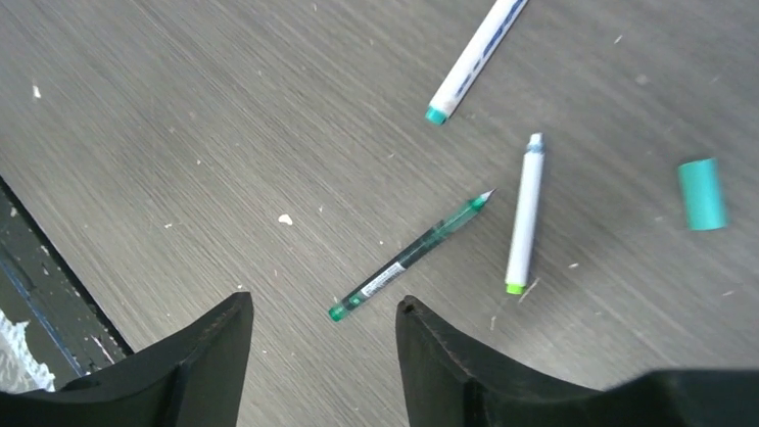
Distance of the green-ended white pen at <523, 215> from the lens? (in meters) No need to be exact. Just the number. 0.22
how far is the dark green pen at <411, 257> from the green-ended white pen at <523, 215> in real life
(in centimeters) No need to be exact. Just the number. 6
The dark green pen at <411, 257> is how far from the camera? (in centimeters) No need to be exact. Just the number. 25
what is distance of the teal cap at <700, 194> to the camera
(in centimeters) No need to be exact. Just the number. 19
